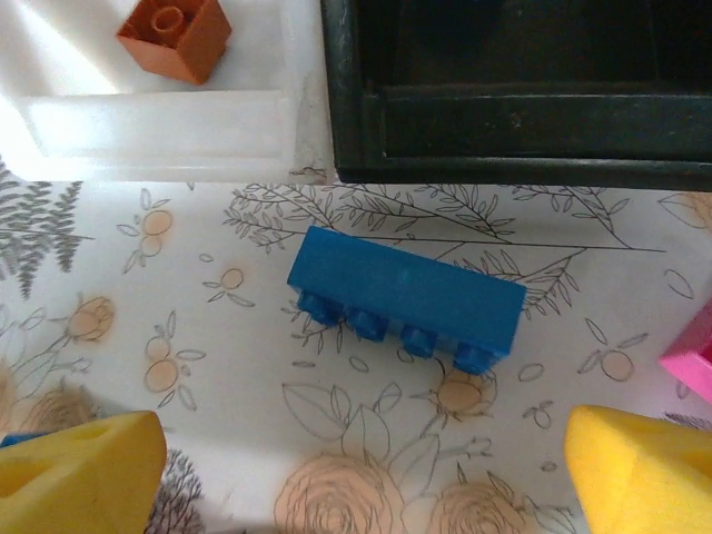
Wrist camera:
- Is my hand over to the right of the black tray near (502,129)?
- No.
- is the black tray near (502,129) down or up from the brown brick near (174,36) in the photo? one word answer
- Down.
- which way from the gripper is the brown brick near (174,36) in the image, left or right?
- Left.
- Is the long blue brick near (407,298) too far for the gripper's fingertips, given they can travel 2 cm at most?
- Yes.
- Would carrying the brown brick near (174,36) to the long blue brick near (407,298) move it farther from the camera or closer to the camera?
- Closer.
